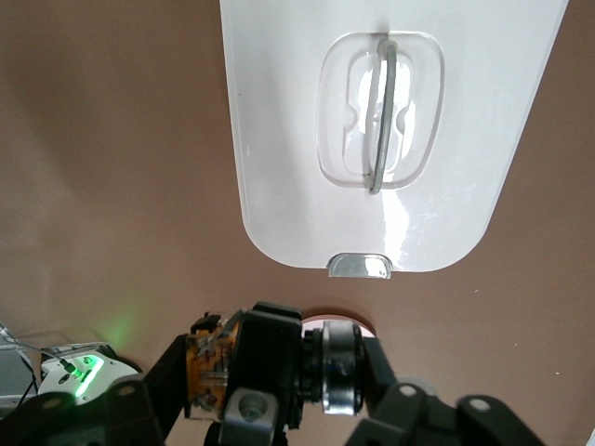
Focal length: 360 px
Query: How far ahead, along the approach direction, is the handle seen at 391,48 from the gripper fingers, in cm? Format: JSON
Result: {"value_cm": 10.7}
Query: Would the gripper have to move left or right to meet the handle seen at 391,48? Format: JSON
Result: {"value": "right"}
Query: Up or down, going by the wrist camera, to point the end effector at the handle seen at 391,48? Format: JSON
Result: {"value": "up"}
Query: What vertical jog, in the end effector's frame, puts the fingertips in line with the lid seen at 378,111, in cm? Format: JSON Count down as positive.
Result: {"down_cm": -14.2}
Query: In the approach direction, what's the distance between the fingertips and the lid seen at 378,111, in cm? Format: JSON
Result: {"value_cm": 13.4}
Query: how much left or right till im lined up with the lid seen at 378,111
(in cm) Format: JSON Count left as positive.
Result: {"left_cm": -7.2}
